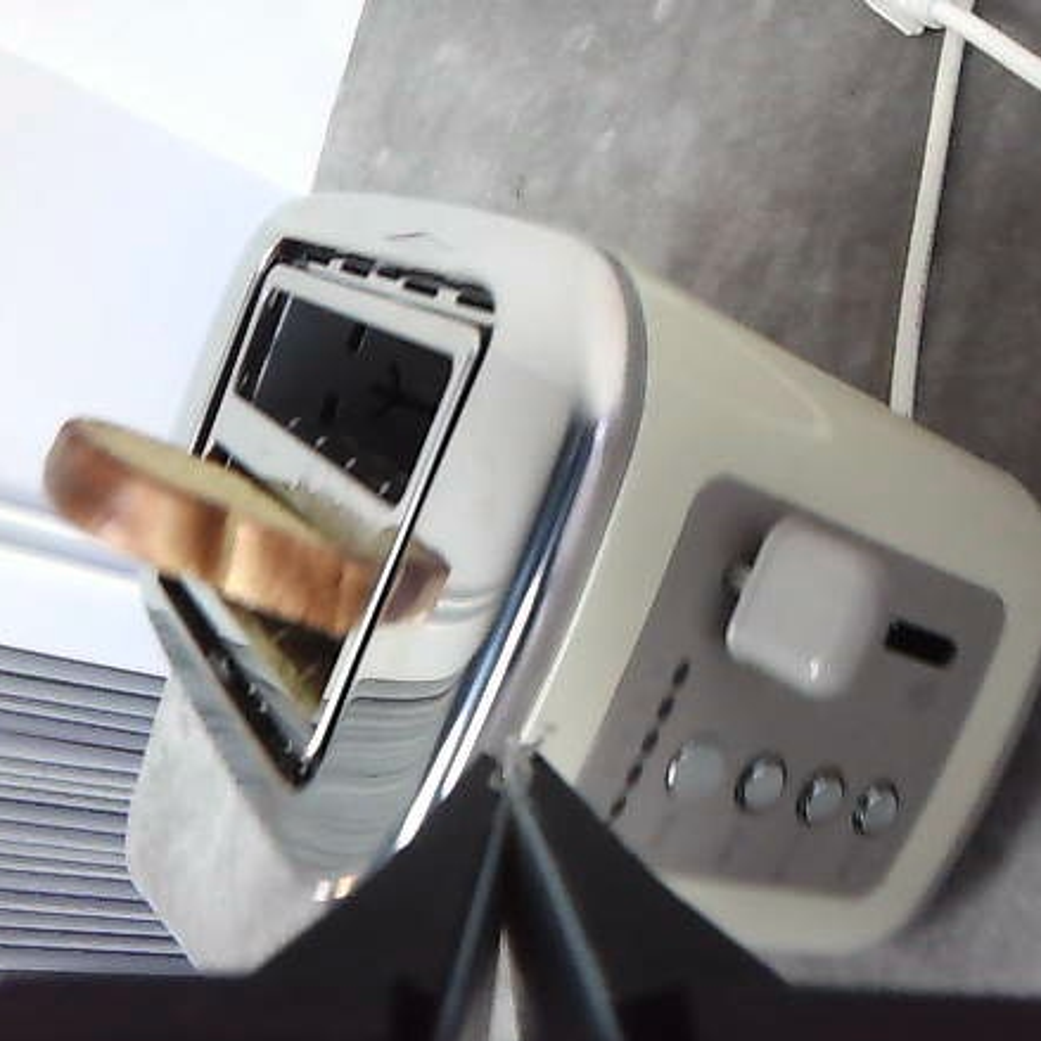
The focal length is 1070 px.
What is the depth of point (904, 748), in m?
0.255
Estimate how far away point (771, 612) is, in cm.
20.2
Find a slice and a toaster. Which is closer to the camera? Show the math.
Slice: at (245, 537), depth ≈ 24.3 cm
Toaster: at (748, 596), depth ≈ 20.7 cm
Compare the depths: 20.7 < 24.3
Answer: toaster
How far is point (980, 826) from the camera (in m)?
0.303
